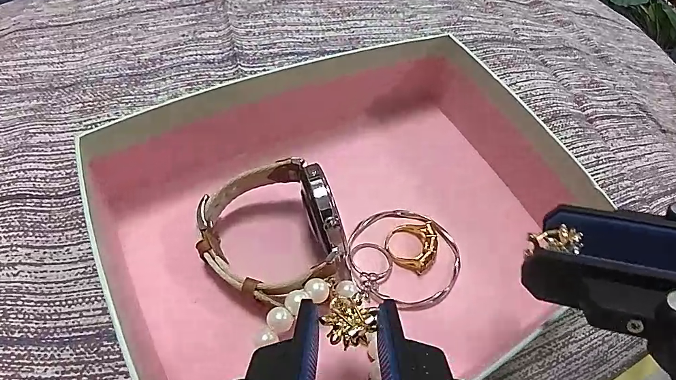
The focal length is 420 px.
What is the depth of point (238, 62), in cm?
24.2
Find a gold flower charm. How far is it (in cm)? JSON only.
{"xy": [351, 321], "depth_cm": 12.4}
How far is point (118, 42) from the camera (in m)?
0.242
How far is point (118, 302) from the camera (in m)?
0.118
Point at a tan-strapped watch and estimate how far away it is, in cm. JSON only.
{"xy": [325, 223], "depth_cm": 15.4}
